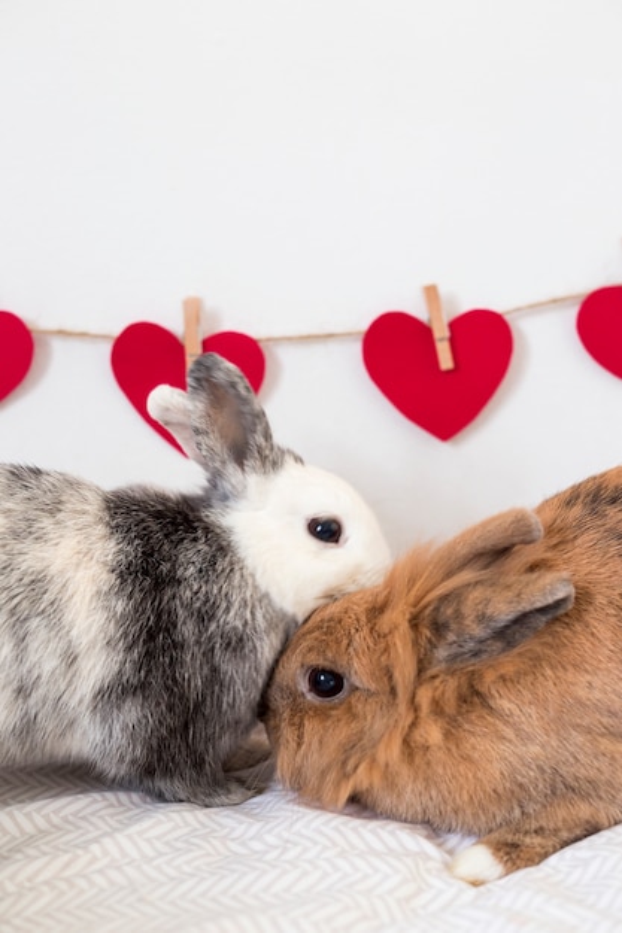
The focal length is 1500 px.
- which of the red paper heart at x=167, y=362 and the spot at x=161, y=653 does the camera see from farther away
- The red paper heart at x=167, y=362.
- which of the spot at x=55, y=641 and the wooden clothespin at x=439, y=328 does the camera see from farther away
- The wooden clothespin at x=439, y=328.
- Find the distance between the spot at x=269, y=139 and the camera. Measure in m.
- 0.794 m.
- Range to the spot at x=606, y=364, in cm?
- 80.3 cm.
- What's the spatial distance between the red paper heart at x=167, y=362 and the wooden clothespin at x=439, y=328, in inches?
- 5.7 in.
